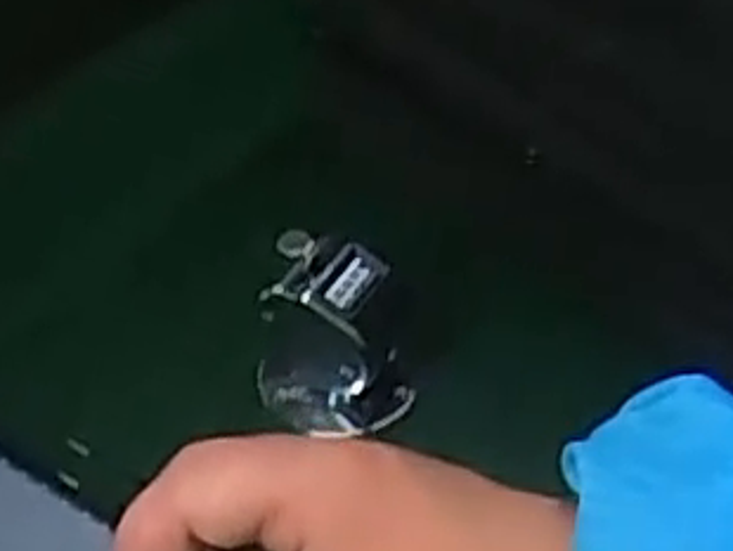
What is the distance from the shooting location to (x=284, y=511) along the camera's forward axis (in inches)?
13.46

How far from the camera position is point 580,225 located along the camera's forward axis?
1.541 feet

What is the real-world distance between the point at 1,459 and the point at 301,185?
0.554 ft

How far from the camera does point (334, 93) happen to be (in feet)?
1.77

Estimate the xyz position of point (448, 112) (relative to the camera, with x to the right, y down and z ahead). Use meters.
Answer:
(0.029, -0.058, 0.497)

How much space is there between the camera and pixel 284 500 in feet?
1.12

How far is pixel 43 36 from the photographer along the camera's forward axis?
1.19 m

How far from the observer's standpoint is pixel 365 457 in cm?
34.9

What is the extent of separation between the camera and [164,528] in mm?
348

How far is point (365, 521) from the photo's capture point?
33.8 cm

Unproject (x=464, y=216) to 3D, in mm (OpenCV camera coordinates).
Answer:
(36, -22, 511)

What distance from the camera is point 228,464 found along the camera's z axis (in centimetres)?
34.7

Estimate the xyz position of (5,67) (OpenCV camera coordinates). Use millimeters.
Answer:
(-312, -181, 1226)
